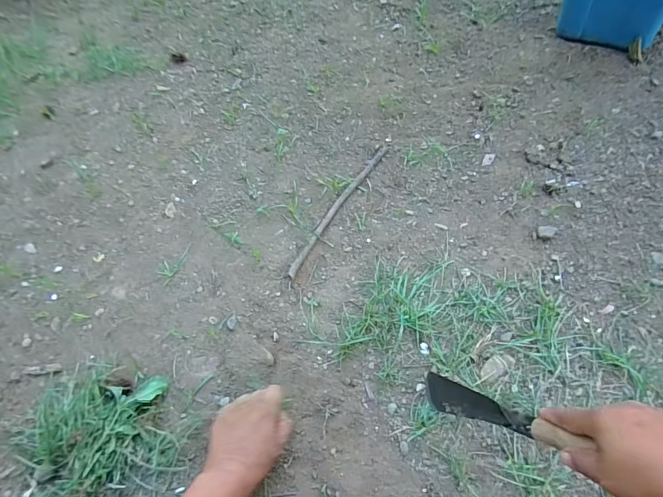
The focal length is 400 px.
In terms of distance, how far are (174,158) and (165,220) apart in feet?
0.451

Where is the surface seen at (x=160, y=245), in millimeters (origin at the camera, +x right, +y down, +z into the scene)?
(-282, -4, 687)

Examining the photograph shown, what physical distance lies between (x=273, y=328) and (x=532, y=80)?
2.255ft

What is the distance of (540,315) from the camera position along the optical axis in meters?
0.542

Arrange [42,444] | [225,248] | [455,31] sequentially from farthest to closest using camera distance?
[455,31] → [225,248] → [42,444]

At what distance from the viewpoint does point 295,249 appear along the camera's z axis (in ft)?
2.165

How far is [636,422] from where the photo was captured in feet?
0.861

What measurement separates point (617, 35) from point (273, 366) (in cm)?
89.5

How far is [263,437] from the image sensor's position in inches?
17.88

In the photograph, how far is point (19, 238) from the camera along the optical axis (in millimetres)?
727

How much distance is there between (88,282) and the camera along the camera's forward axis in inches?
26.09

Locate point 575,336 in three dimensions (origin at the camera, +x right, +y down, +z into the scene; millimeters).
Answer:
(336, 122, 529)

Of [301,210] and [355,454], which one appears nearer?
[355,454]

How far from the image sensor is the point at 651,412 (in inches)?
10.89

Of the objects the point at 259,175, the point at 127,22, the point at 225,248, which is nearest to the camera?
the point at 225,248

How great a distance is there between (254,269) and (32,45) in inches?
32.80

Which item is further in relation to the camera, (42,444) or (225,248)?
(225,248)

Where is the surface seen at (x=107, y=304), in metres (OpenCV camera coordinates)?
(-0.343, 0.088, 0.639)

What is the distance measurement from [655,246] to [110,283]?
0.851m

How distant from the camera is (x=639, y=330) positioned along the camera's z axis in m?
0.530

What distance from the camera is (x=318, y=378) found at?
55.3cm

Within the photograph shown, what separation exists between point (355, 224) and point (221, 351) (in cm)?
29.1
